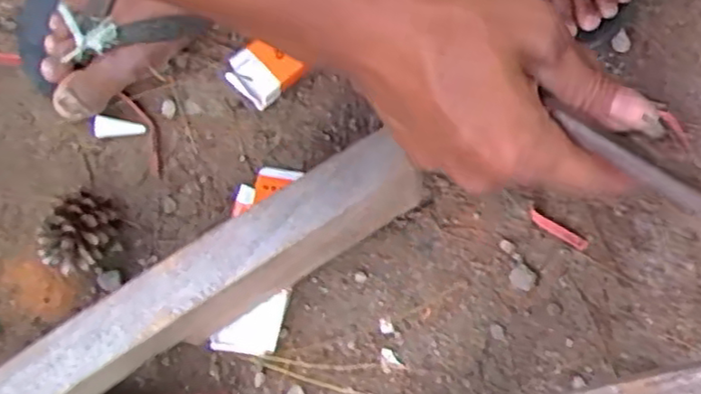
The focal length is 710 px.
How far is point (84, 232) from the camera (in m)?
0.467
